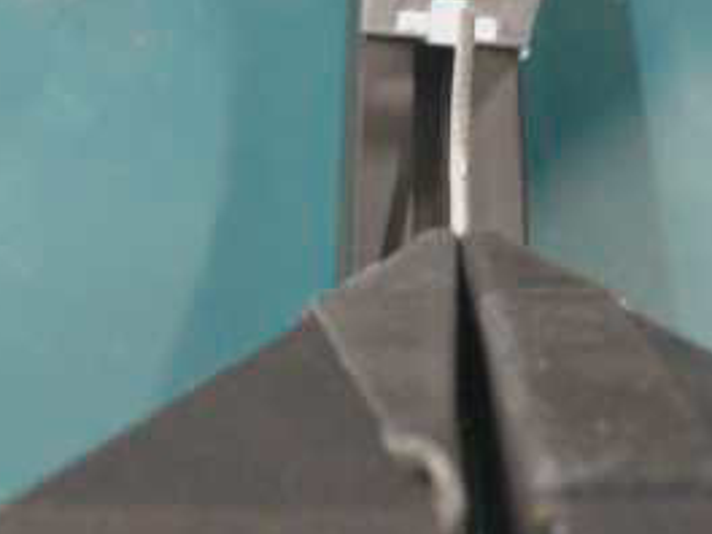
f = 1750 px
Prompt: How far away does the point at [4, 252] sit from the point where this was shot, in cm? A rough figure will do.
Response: 23 centimetres

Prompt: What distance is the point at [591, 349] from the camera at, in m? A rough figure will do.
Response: 0.11 metres

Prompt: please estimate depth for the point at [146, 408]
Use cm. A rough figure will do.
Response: 21 centimetres

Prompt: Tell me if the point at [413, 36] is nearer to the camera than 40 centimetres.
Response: yes

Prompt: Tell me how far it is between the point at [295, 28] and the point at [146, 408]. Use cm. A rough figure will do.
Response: 7 centimetres

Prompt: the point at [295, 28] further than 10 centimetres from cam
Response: yes

